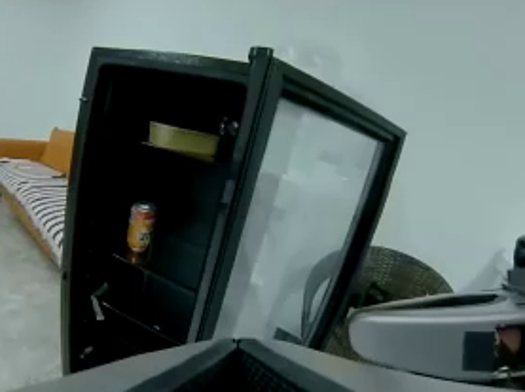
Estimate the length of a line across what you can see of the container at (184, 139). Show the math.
Actual size ~ 15.1 cm
Edge pixels: (149, 133), (216, 149)
Size in pixels = sqrt((216 - 149)**2 + (149 - 133)**2) = 69 px
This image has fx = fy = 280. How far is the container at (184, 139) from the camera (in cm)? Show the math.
Distance = focal length * actual size / size in pixels = 280 * 15.1 / 69 = 61.3 cm
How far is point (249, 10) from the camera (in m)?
1.171
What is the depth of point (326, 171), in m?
0.501
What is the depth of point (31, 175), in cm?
165.3
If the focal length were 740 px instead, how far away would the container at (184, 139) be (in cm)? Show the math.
Distance = focal length * actual size / size in pixels = 740 * 15.1 / 69 = 161.9 cm
